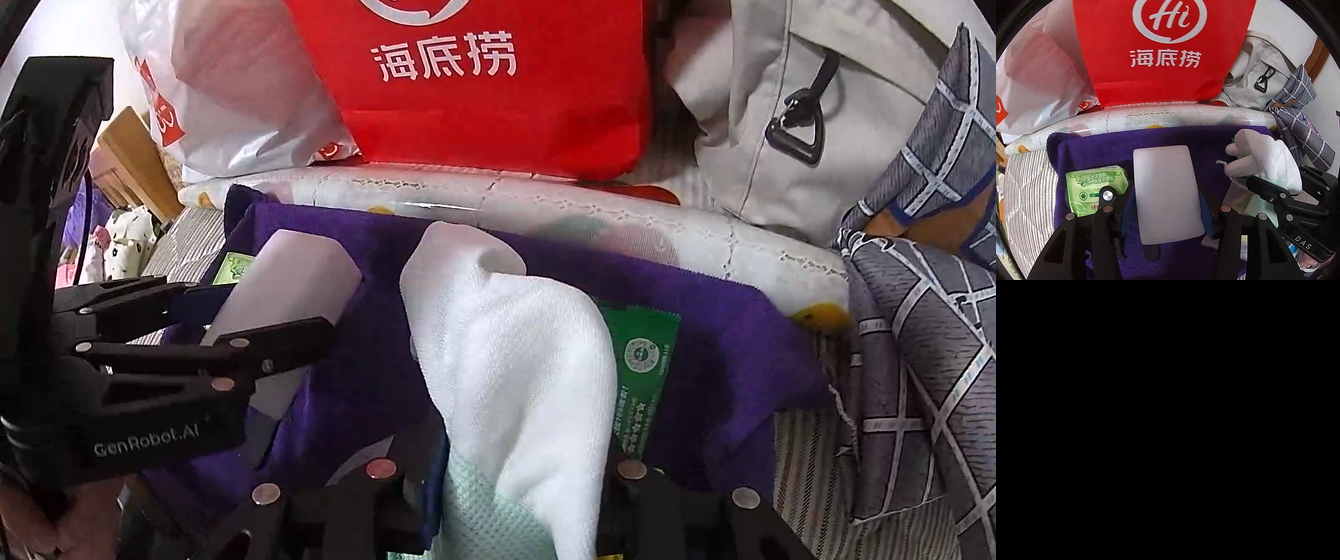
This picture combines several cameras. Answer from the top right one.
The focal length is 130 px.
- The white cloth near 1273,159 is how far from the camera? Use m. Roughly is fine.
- It's 0.10 m away.
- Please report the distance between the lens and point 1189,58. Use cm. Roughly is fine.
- I'd say 15 cm.
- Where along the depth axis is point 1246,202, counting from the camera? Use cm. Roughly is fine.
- About 14 cm from the camera.
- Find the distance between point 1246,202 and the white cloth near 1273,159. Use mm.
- It's about 69 mm.
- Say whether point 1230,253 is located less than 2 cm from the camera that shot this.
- no
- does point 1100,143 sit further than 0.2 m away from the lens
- no
